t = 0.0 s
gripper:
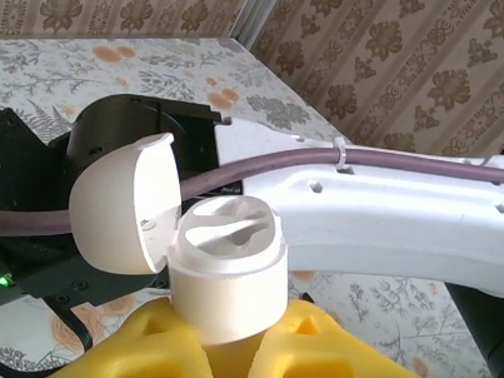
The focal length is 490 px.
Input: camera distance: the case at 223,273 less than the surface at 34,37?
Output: yes
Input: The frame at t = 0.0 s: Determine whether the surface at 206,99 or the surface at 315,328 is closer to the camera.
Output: the surface at 315,328
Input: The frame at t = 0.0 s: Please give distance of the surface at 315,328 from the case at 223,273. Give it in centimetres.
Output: 1.9 cm
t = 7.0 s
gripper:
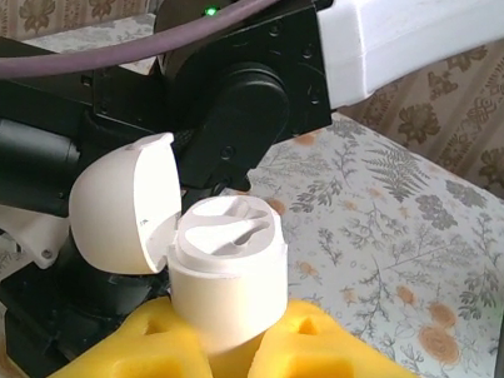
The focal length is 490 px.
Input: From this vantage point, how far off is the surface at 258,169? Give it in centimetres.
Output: 60.4 cm
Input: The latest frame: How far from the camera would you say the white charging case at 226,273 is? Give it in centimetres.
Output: 7.7 cm
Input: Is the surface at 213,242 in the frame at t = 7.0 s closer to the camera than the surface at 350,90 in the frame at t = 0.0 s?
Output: yes
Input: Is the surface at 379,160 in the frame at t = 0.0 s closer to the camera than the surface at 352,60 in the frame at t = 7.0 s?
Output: no
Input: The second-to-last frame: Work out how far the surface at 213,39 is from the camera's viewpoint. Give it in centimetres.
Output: 90.6 cm
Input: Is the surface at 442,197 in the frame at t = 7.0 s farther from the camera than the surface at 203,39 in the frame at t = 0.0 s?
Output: no
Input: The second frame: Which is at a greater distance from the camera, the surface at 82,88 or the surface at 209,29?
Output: the surface at 82,88
